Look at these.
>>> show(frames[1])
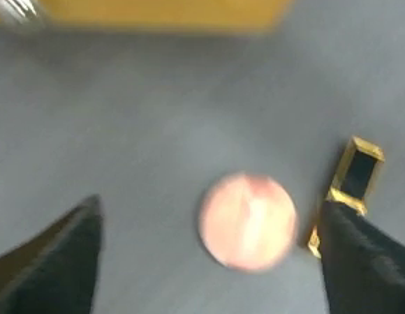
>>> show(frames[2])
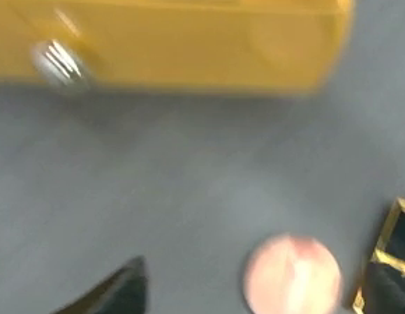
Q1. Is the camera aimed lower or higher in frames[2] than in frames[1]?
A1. higher

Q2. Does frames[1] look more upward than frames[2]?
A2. no

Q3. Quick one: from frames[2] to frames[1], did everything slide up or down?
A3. up

